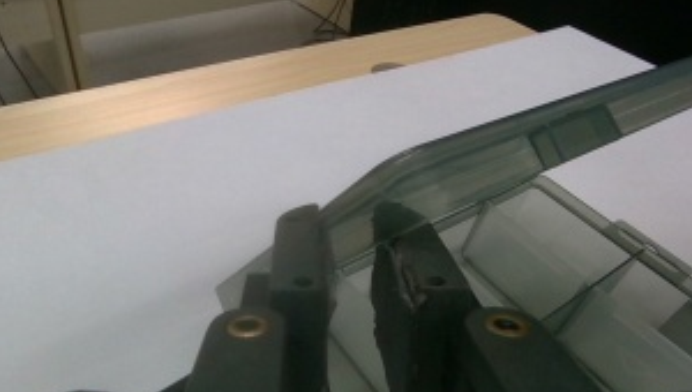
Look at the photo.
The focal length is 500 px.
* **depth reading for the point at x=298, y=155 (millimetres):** 341
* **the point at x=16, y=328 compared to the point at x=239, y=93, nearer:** point at x=16, y=328
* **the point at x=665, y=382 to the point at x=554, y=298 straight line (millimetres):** 52
